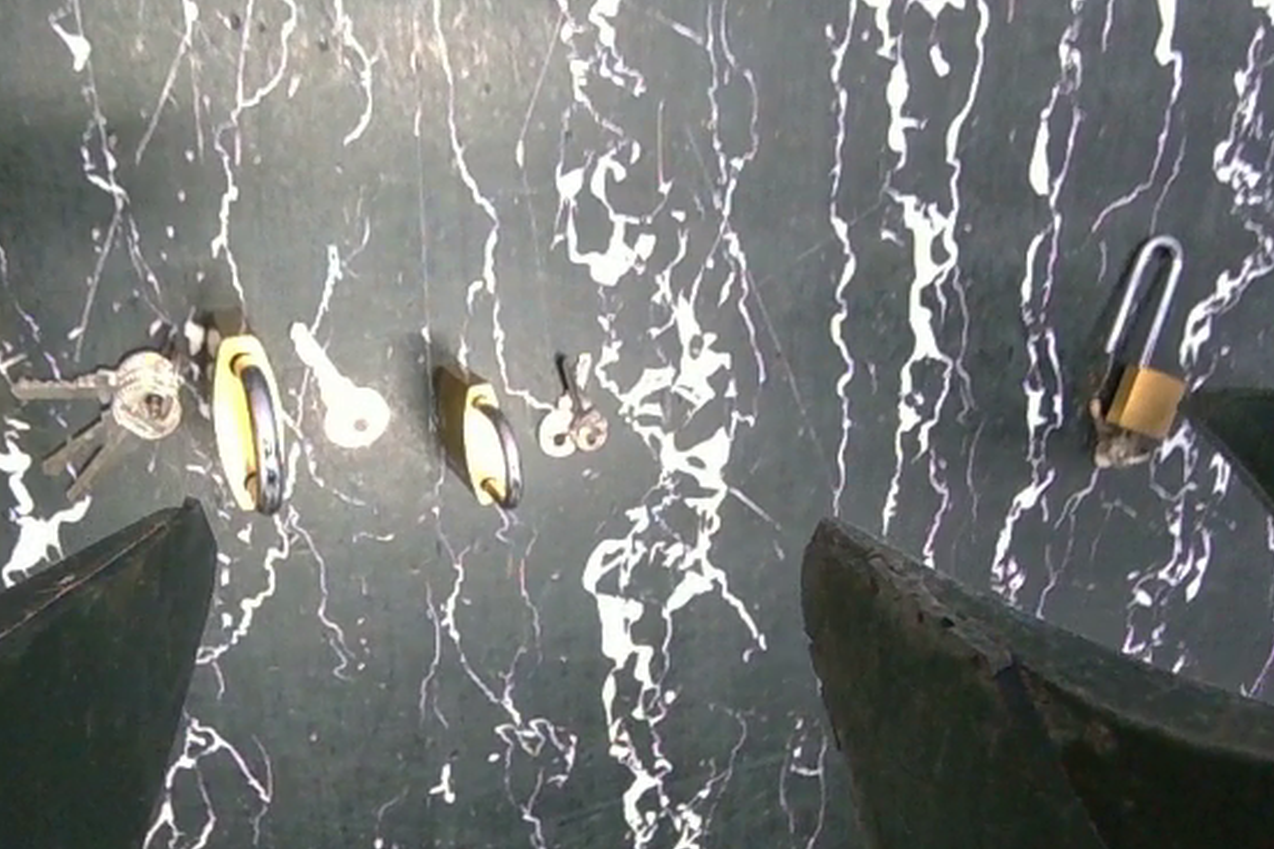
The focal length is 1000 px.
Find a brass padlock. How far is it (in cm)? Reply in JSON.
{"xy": [1134, 404], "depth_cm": 41.6}
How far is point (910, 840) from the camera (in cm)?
10.6
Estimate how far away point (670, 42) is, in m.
0.318
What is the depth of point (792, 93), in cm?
33.7
